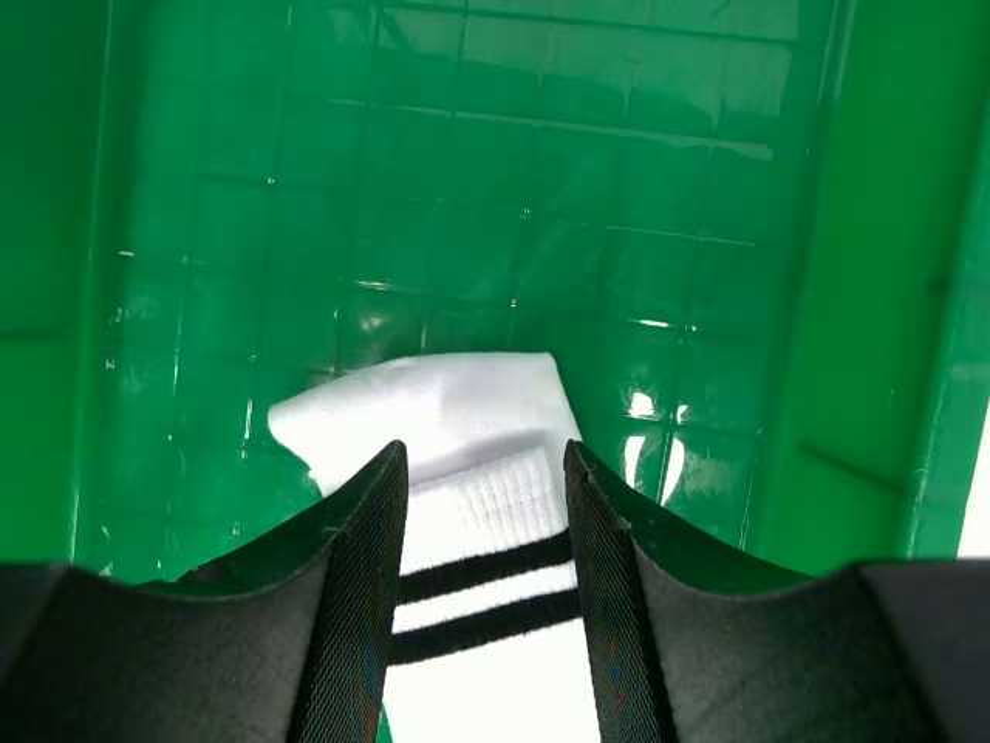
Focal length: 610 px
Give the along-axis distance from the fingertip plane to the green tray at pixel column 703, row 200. The along-axis distance from the fingertips to the green tray at pixel column 703, row 200 works out to 6.8 cm.
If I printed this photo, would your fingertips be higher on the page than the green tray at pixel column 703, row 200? No.
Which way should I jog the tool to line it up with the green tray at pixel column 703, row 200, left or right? To reach the green tray at pixel column 703, row 200, the hand has to go right.
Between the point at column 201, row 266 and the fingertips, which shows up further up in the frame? The point at column 201, row 266 is further up in the frame.
